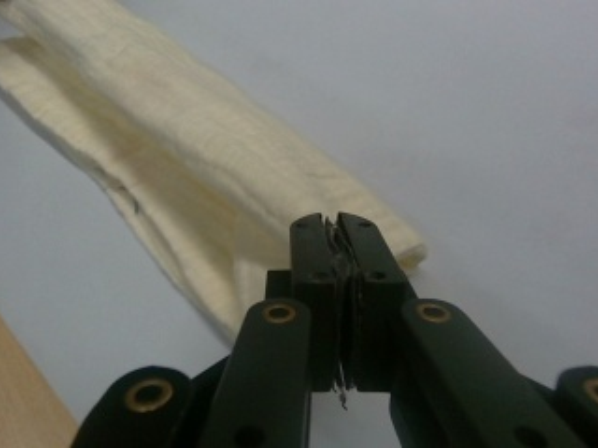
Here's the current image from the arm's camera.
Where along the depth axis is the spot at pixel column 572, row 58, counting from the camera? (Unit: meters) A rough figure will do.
0.23

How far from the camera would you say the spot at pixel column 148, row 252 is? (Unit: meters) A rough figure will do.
0.19

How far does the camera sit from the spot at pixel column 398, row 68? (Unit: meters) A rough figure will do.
0.23

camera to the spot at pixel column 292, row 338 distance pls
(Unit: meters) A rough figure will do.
0.06

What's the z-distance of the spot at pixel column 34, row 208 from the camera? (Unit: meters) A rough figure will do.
0.20

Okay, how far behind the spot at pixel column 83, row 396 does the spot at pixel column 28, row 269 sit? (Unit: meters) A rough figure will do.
0.03

